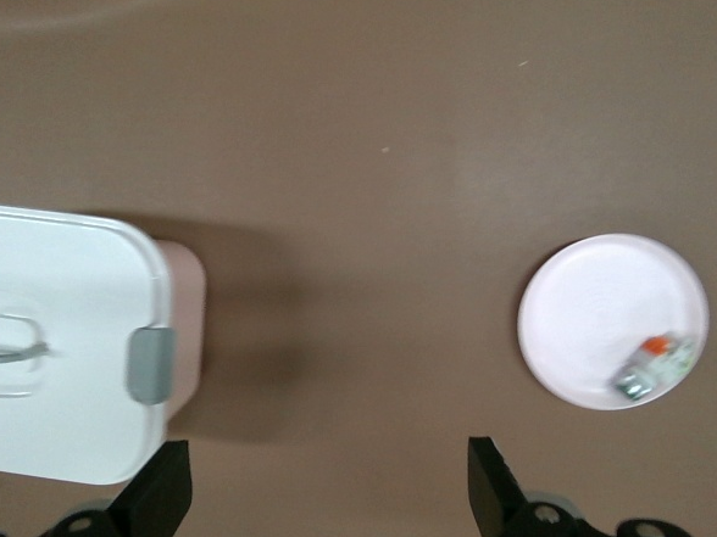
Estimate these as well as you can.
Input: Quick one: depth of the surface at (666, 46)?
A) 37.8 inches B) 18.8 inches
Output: B)
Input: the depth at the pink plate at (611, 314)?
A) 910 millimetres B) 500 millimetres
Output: B)
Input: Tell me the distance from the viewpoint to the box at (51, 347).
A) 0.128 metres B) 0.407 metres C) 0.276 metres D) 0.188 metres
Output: B)
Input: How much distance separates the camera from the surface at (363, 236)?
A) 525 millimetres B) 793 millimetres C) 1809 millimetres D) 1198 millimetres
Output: A)
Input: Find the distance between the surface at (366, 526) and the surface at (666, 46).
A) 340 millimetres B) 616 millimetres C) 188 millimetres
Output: B)
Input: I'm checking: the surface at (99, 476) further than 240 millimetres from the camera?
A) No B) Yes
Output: B)
